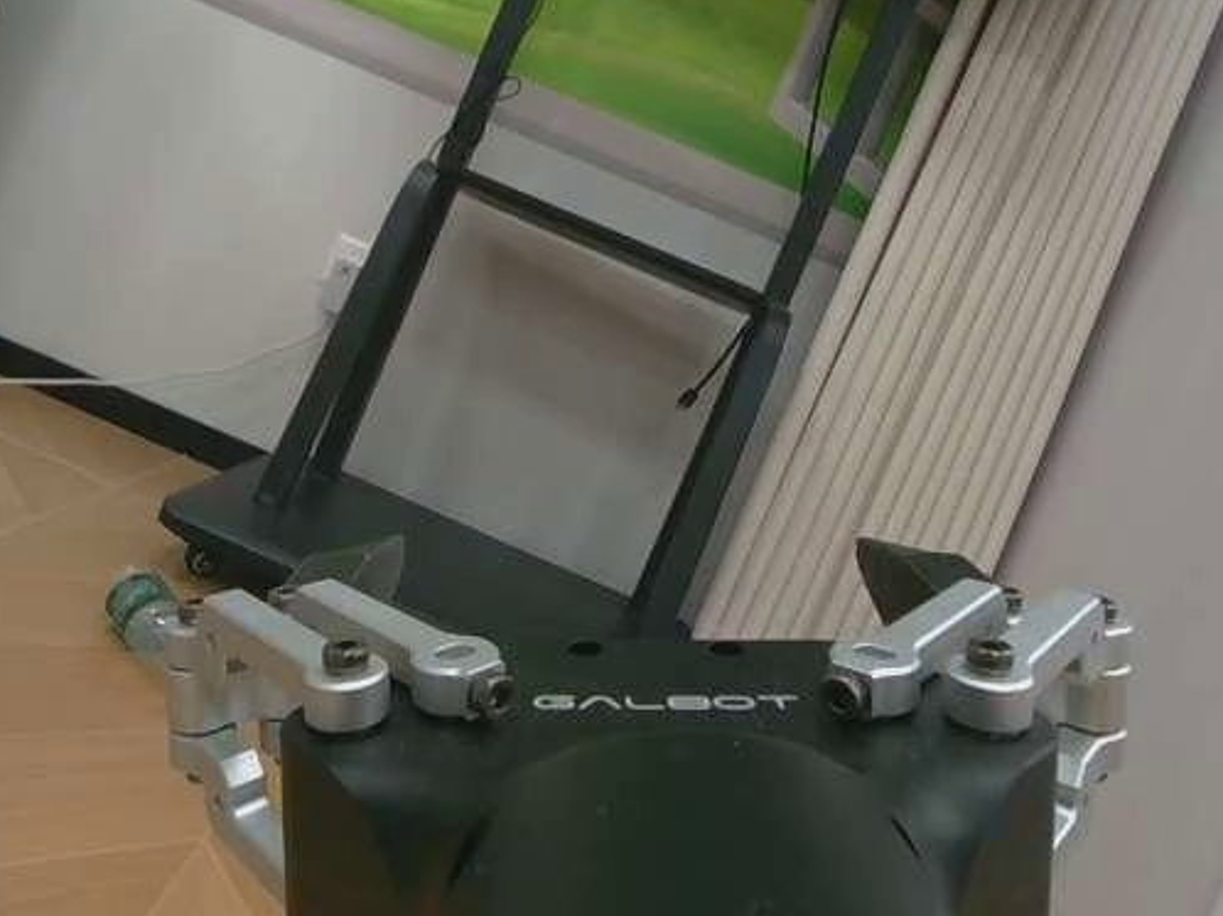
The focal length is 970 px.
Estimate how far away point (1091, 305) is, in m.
1.39
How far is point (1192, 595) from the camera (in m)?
1.05
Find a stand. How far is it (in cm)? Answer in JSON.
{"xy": [271, 512], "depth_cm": 123.1}
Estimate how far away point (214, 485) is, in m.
1.25
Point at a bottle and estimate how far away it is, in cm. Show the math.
Location: (141, 605)
Edge pixels: (124, 643), (158, 575)
Apparent size = √((158 − 124)² + (643 − 575)²) = 76 px
Physical size ≈ 7.2 cm
Distance from the camera = focal length × physical size / apparent size = 970 × 7.2 / 76 = 91.9 cm
